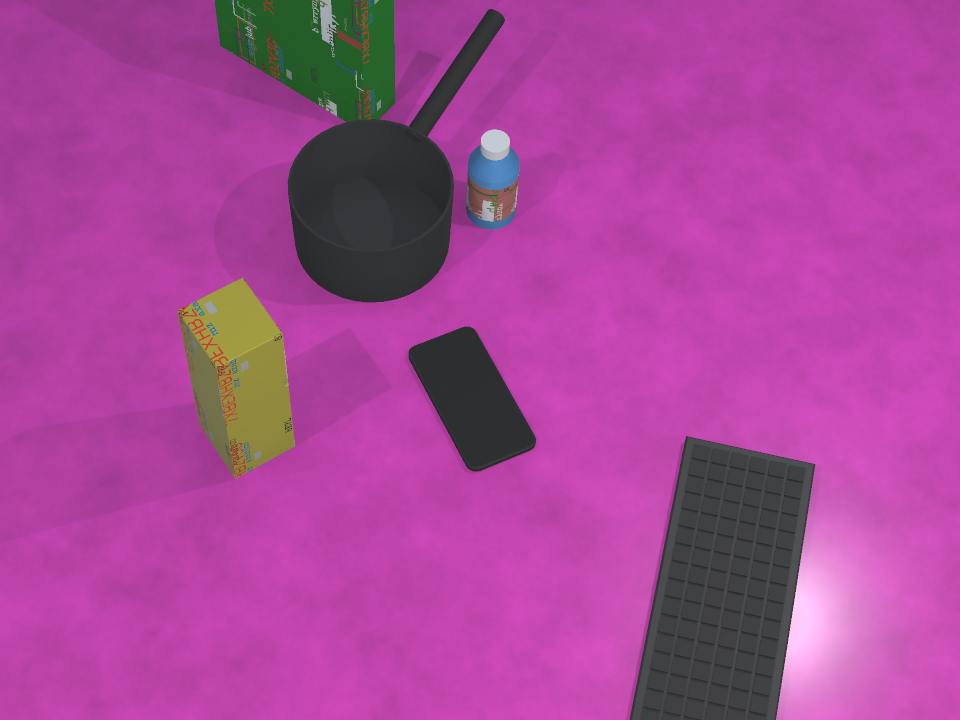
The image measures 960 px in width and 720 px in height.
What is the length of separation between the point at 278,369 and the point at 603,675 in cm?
41.3

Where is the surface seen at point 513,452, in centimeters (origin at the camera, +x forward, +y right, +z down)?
(180.8, 3.3, 9.2)

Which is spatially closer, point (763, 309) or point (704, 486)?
point (704, 486)

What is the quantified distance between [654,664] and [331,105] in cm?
73.3

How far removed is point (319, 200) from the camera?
77.47 inches

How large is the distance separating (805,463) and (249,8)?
0.771 meters

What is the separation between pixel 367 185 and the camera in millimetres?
1980

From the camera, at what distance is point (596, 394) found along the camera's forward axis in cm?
185.6

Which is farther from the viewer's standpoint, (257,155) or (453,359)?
(257,155)

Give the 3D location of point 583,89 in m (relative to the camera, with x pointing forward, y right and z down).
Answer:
(2.067, 0.117, -0.306)

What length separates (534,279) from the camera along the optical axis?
6.324 feet

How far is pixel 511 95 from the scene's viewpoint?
205.9 cm

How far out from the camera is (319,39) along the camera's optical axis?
194.2 cm

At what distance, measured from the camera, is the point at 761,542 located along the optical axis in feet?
5.757

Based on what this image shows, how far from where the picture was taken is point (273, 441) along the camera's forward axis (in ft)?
5.832

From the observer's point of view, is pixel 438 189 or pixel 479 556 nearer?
pixel 479 556

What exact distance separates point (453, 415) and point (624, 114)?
441 millimetres

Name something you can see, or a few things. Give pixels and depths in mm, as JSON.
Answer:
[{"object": "bottle", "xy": [492, 181], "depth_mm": 1890}, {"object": "pot", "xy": [380, 195], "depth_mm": 1974}]
